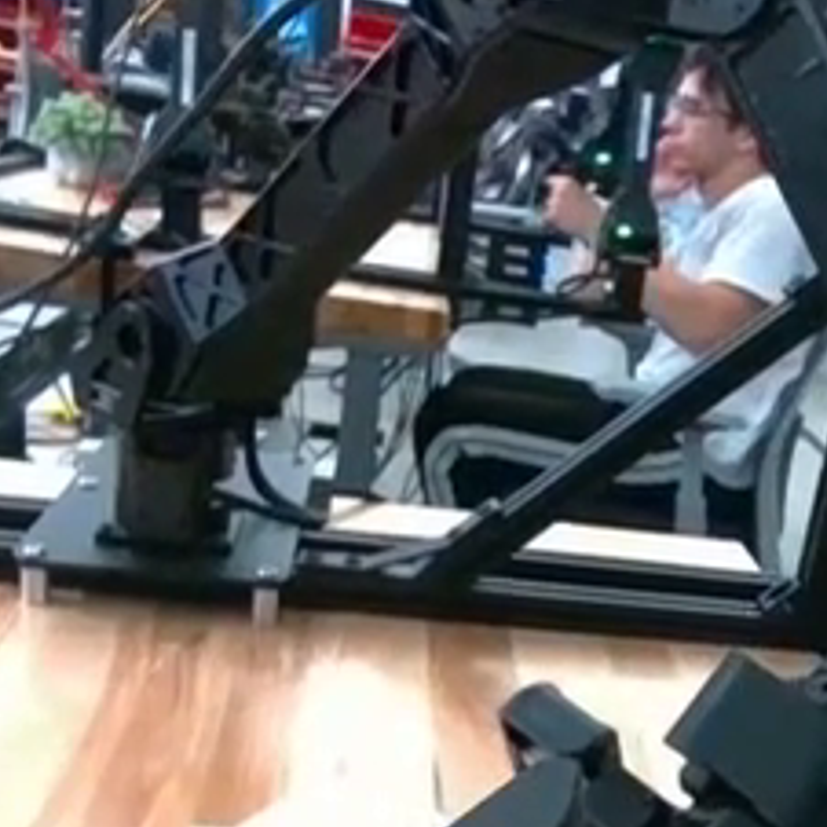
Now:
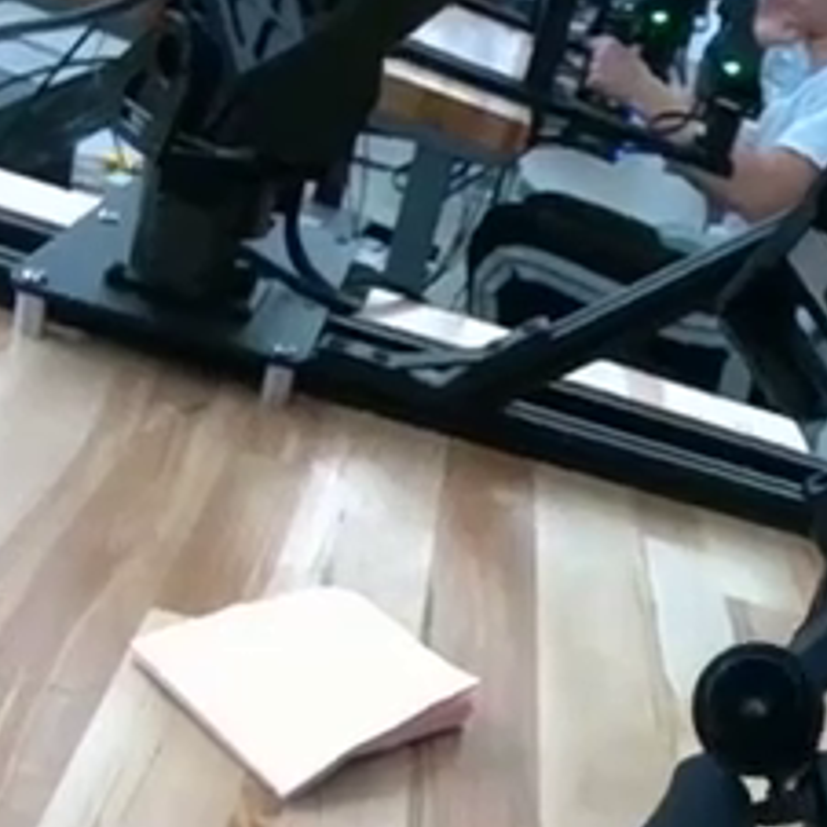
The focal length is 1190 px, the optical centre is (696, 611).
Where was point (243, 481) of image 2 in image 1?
[251, 697]
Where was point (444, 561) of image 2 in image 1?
[443, 735]
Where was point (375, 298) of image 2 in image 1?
[337, 506]
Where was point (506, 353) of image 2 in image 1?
[466, 537]
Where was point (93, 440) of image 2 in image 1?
[111, 687]
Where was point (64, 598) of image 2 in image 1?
out of view
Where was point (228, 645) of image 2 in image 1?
out of view
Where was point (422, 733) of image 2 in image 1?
out of view
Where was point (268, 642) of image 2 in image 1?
out of view
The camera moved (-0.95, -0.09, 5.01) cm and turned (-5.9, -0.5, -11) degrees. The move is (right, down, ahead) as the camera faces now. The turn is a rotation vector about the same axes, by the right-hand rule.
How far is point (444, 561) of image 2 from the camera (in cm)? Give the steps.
Same point in image 1: (443, 735)
Lens distortion: small
With the camera's turn undone = (443, 735) rotated by (5.9, 0.5, 11) degrees = (447, 563)
Shift in x = 447 − 444 = 3 px, too small to triangulate
Estimated depth ≈ 48.1 cm
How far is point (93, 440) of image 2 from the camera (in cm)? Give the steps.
Same point in image 1: (111, 687)
Lens distortion: small
With the camera's turn undone = (111, 687) rotated by (5.9, 0.5, 11) degrees = (130, 453)
Shift in x = 130 − 93 = 37 px
Pixels from centre = 130 − 696 = -566 px
Depth = (focal length × move right − pixels from centre × move ahead) / shift = (1190 × (-0.95) − (-566) × 5.01) / 37 = (-1130.5 − (-2835.66)) / 37 = 1705.16 / 37 = 46.1 cm
